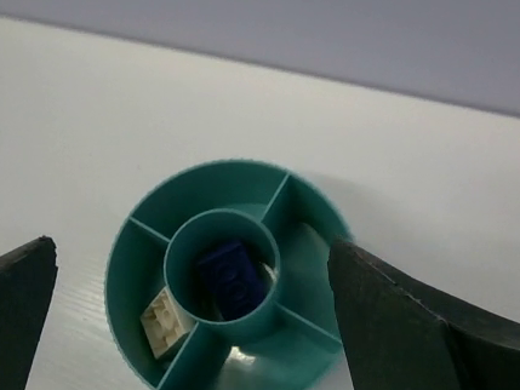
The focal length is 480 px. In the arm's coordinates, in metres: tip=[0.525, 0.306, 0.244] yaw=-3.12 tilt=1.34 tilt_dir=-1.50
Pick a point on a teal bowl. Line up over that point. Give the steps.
Teal bowl: at (247, 363)
Where the gripper would land: (243, 320)
Gap right in the picture ~ -0.007 m
Gap up in the picture ~ -0.014 m
Picture right, in the arm's axes = (cos(yaw), sin(yaw)) = (cos(-3.12), sin(-3.12)) = (-1.000, -0.022)
Picture up, in the arm's axes = (-sin(yaw), cos(yaw)) = (0.022, -1.000)
Move = gap right * picture right + gap up * picture up = -0.007 * (-1.000, -0.022) + (-0.014) * (0.022, -1.000) = (0.007, 0.014) m
Goal = tip + move = (0.525, 0.306) + (0.007, 0.014) = (0.532, 0.320) m
Distance to move = sqrt(0.007**2 + 0.014**2) = 0.016 m
Lined up to begin with (within 0.02 m)? 0.016 < 0.02, so yes
